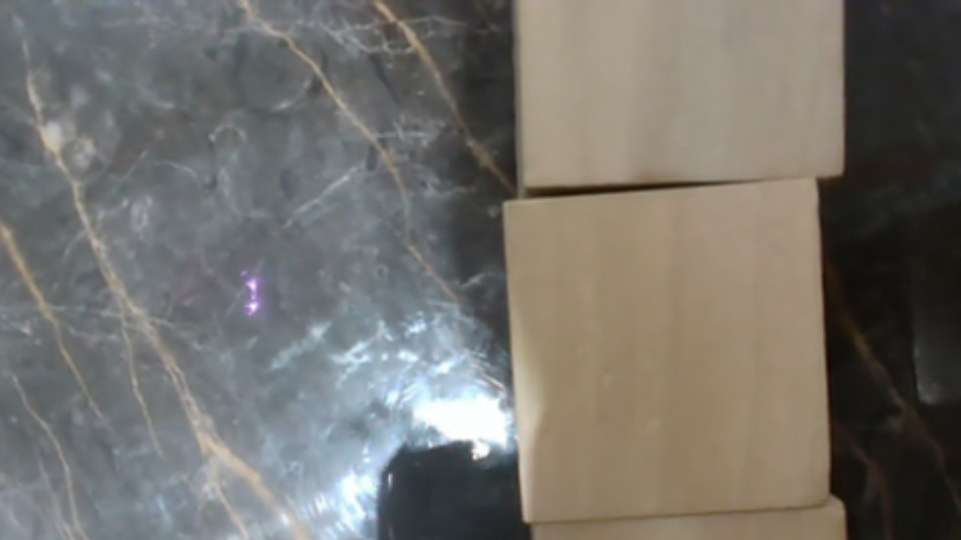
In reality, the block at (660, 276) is 5.7 cm wide.
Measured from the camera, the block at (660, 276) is 16.7 cm away.
